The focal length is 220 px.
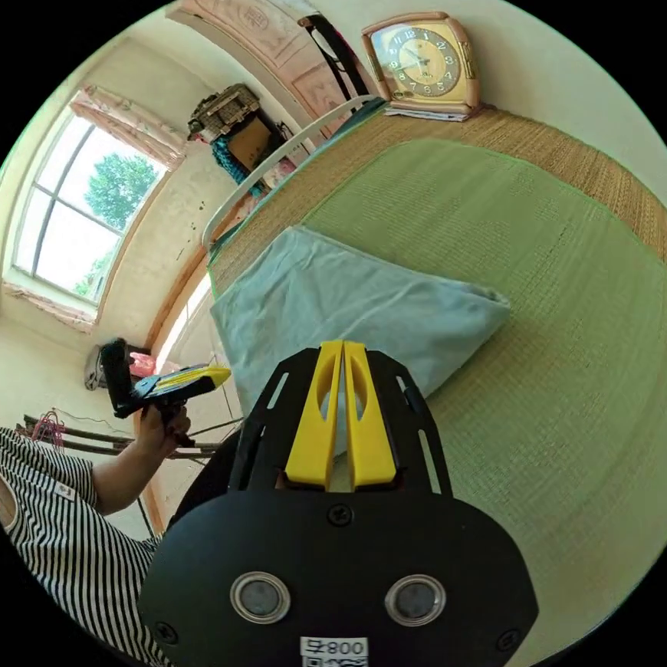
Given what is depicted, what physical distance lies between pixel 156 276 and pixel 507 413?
337.7cm

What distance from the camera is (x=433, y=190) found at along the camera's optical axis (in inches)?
12.27

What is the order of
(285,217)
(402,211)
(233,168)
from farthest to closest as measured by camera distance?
1. (233,168)
2. (285,217)
3. (402,211)

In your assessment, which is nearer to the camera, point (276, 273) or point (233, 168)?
point (276, 273)

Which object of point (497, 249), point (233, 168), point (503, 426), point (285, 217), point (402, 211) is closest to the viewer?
point (503, 426)

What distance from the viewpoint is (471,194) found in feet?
0.88

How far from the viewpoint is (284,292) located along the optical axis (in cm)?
36.3

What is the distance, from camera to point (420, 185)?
33.1cm

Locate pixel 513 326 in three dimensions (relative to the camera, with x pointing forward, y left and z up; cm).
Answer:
(19.1, -20.1, 1.2)

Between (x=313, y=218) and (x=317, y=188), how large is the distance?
13.1 centimetres

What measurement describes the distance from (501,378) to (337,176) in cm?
57.4

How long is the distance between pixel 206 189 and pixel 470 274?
2.90 metres

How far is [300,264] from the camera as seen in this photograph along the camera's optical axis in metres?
0.36

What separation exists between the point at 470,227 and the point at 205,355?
2030mm

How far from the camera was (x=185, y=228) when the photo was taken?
2135 millimetres

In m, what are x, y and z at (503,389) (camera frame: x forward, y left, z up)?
(0.177, -0.176, -0.055)

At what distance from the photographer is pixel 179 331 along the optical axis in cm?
221.6

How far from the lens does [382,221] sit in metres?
0.35

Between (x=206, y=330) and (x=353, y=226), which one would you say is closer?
(x=353, y=226)

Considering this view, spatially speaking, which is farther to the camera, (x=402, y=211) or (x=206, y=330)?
(x=206, y=330)

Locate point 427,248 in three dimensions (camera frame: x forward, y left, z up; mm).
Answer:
(284, -135, 125)

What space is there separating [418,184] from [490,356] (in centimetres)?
33.5

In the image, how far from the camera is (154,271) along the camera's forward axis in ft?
7.23
